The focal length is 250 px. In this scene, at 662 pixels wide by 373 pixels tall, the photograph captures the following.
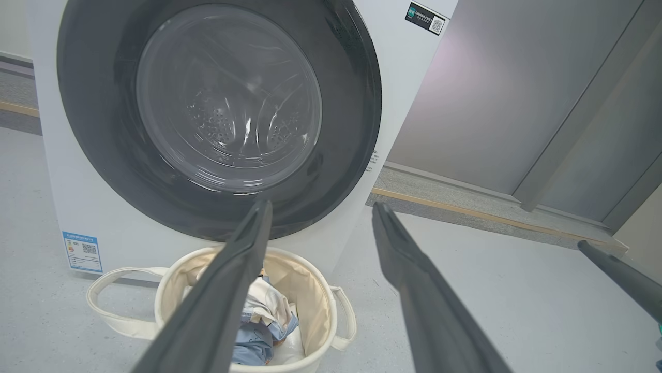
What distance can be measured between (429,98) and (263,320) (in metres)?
1.340

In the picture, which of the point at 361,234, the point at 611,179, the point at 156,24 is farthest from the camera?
the point at 611,179

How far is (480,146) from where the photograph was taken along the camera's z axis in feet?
5.040

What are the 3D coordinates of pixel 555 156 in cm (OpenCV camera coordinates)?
(143.1, -15.0, 156.1)

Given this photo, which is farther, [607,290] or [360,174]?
[607,290]

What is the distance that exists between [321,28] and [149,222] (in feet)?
1.630

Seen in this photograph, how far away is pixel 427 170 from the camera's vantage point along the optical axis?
5.216ft

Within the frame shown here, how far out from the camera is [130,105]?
402mm

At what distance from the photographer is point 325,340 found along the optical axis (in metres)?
0.428

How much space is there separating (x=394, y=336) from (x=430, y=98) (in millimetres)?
1165

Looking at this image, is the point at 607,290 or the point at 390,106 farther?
the point at 607,290

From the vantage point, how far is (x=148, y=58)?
382mm

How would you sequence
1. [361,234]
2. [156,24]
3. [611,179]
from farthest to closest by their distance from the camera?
[611,179]
[361,234]
[156,24]

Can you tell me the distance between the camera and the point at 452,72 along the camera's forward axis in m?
1.316

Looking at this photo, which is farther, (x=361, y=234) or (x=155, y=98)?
(x=361, y=234)

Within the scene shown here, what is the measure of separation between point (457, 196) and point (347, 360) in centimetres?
116.4

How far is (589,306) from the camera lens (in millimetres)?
1100

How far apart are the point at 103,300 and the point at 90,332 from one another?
72mm

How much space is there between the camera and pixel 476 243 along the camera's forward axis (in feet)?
4.232

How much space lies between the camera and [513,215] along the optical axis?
149.2 centimetres

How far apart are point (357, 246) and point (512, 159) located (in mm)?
1295

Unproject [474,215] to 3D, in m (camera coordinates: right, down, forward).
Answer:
(0.784, 0.195, 1.364)

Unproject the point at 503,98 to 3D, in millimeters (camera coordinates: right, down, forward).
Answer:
(984, -462, 1410)
